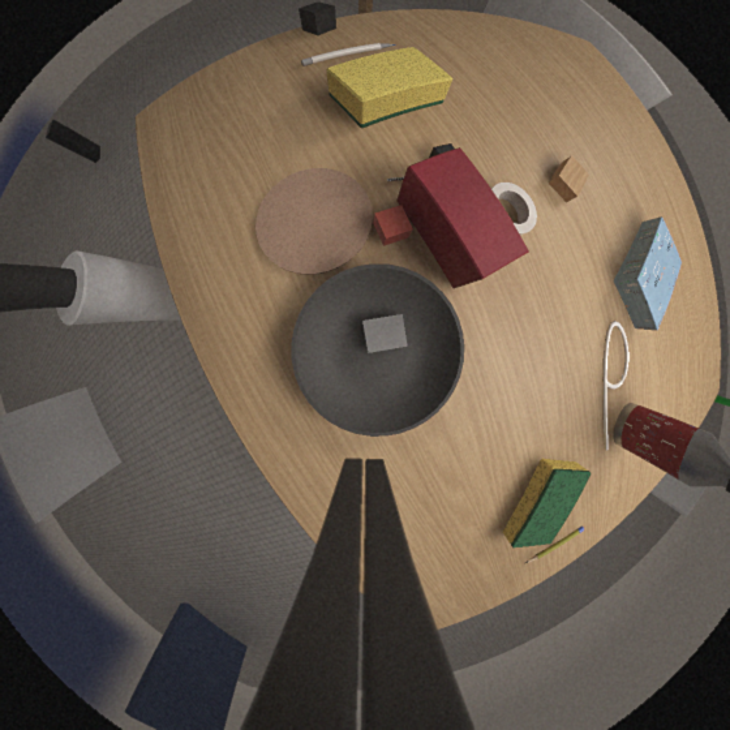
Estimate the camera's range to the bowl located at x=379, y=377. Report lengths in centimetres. 21.4 centimetres
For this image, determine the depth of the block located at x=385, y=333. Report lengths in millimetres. 196 millimetres
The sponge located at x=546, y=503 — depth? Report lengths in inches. 8.3 inches
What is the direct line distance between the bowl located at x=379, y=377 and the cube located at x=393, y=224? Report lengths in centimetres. 11.7 centimetres
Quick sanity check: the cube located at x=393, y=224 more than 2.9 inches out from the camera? yes
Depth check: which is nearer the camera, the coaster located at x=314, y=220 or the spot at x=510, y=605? the coaster located at x=314, y=220
